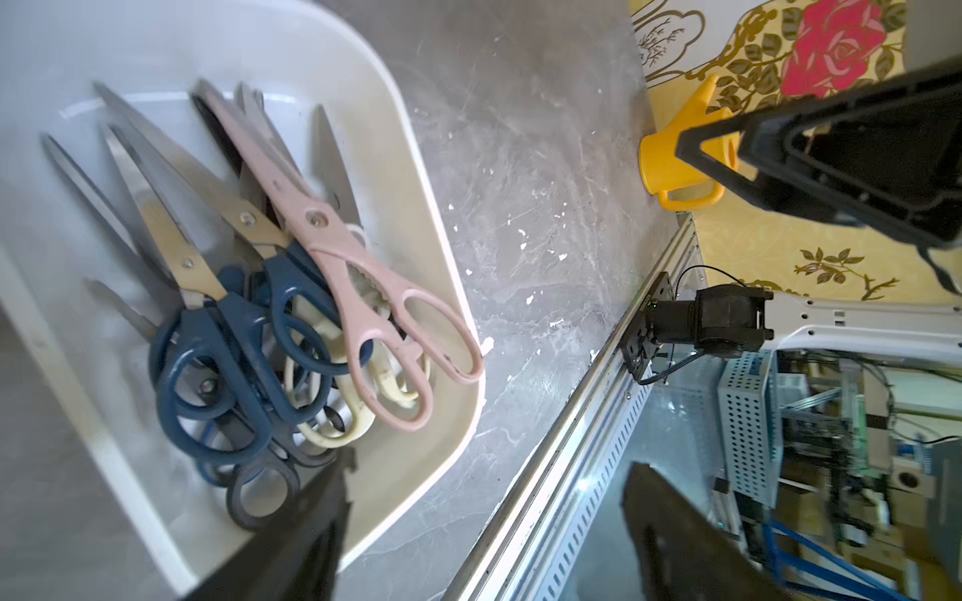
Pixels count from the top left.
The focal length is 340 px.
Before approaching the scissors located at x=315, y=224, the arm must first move 9.3 centimetres left and 3.5 centimetres up.
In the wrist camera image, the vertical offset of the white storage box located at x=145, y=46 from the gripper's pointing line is 11.1 centimetres up.
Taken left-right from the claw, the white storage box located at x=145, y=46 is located 14.8 centimetres left.
